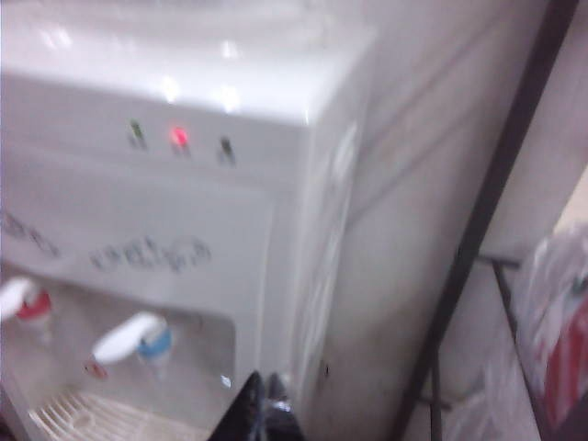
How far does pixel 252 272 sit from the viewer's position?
241 mm

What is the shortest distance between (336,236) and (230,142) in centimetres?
28.6

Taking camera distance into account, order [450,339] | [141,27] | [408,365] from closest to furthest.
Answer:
[141,27] < [450,339] < [408,365]

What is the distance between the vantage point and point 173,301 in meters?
0.269

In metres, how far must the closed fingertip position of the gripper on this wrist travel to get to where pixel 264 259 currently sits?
0.140

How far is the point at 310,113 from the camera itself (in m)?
0.196

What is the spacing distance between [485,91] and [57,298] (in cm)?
44.0

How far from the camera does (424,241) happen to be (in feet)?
1.776

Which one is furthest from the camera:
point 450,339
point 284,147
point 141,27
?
point 450,339

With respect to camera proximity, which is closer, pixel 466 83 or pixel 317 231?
pixel 317 231

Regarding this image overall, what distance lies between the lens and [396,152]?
0.489 meters

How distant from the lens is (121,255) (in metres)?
0.260

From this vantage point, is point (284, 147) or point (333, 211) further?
point (333, 211)

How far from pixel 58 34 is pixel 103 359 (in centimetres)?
20.2

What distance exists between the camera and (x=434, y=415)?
529 millimetres

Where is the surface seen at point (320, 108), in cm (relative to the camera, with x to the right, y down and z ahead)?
(1.0, -5.4, 20.4)

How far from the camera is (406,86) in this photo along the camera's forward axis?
1.473ft

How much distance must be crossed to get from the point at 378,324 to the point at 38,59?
1.796 ft

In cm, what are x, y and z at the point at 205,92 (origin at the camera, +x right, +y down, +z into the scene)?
(-4.5, -6.1, 20.2)

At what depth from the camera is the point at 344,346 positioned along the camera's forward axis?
2.233 feet

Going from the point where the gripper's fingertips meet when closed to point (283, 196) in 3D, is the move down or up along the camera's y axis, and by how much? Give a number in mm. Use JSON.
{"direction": "up", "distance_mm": 49}

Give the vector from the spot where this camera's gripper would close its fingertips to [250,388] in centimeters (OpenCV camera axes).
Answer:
(-0.1, -0.2, -0.7)

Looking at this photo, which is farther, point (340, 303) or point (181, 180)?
point (340, 303)

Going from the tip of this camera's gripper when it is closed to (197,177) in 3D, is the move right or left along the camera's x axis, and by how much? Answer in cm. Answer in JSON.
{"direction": "left", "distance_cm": 4.4}

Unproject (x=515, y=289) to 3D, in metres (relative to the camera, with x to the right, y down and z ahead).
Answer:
(0.223, 0.073, 0.432)

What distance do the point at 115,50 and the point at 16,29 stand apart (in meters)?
0.081

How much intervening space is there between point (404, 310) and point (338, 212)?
9.98 inches
